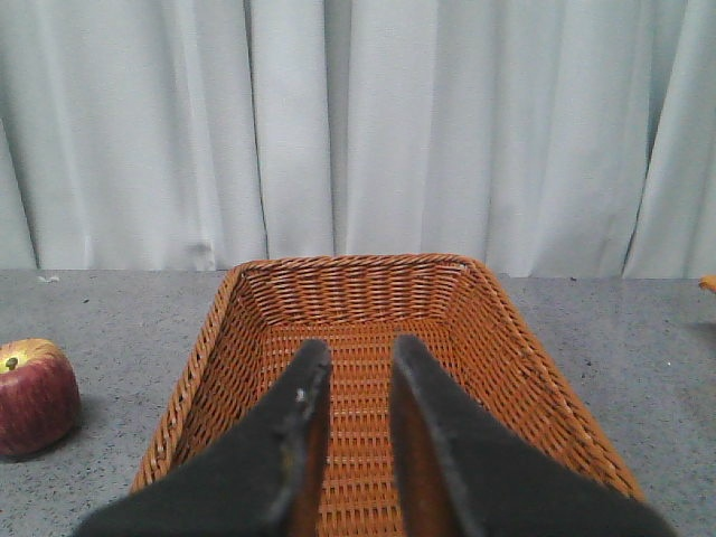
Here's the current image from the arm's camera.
Can you see whether pixel 538,437 or pixel 693,191 is farther from the camera?
Pixel 693,191.
Quick one: depth of pixel 633,309 (inches)?
About 23.3 inches.
Say the depth of pixel 332,21. Give it in inches.
About 22.7 inches.
What's the spatial distance between pixel 553,75 and pixel 633,309 (inches)?
About 10.4 inches.
